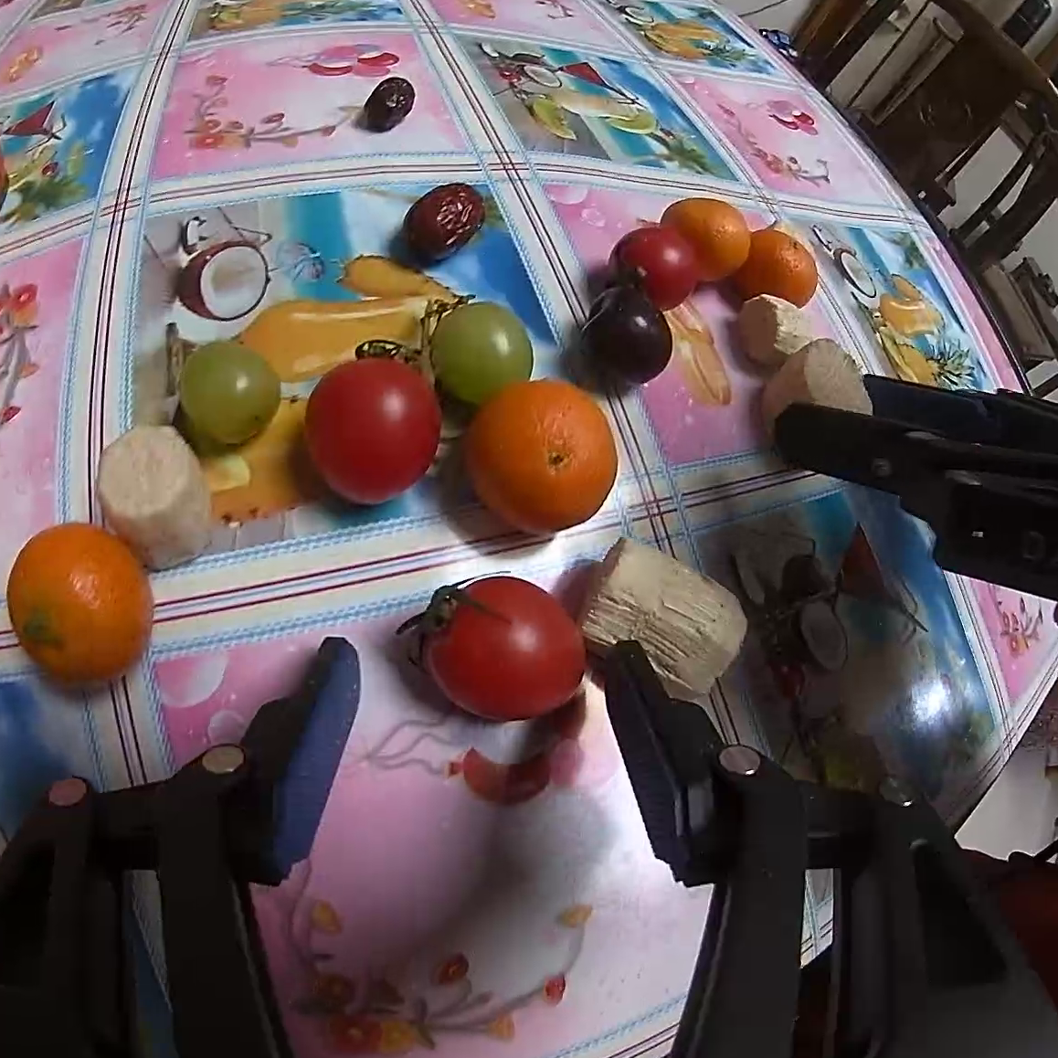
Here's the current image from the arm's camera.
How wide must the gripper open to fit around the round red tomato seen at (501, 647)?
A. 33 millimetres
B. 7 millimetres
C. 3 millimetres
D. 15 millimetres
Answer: A. 33 millimetres
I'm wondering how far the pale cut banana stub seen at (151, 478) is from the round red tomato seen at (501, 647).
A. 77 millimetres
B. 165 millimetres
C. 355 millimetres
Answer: A. 77 millimetres
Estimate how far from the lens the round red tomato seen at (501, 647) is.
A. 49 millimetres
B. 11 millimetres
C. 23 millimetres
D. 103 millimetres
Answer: D. 103 millimetres
